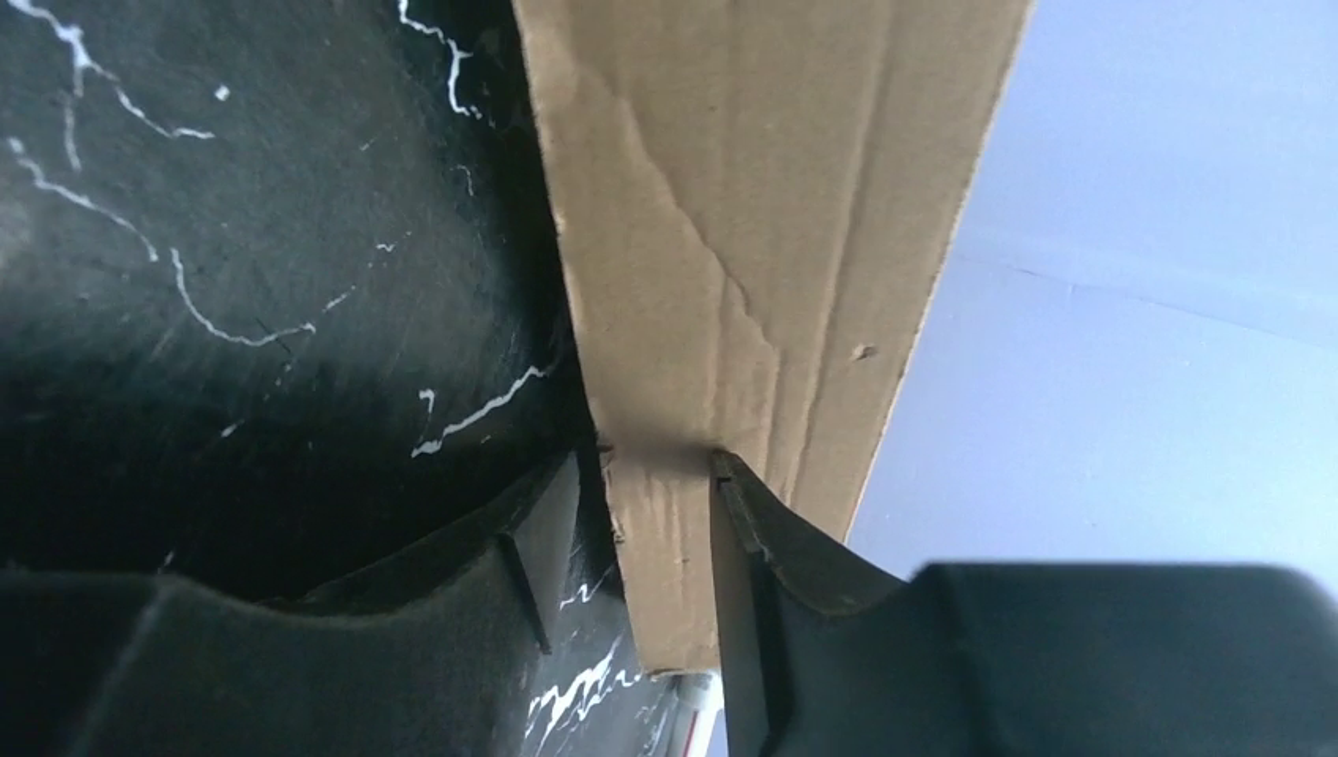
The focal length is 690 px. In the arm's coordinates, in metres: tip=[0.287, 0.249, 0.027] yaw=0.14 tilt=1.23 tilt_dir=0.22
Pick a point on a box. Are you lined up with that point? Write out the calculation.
Box: pixel (764, 130)
Spot straight below the gripper: (634, 466)
Error right in the picture ≈ -0.004 m
Error up in the picture ≈ 0.080 m
Picture right, in the arm's axes = (cos(yaw), sin(yaw)) = (cos(0.14), sin(0.14)) = (0.990, 0.140)
Picture up, in the arm's axes = (-sin(yaw), cos(yaw)) = (-0.140, 0.990)
Move = error right × picture right + error up × picture up = -0.004 × (0.990, 0.140) + 0.080 × (-0.140, 0.990) = (-0.015, 0.079) m
New position = tip + move = (0.287, 0.249) + (-0.015, 0.079) = (0.272, 0.328) m
Distance to move = √((-0.015)² + 0.079²) = 0.080 m
Lined up (within 0.02 m)? 0.080 ≥ 0.02, so no
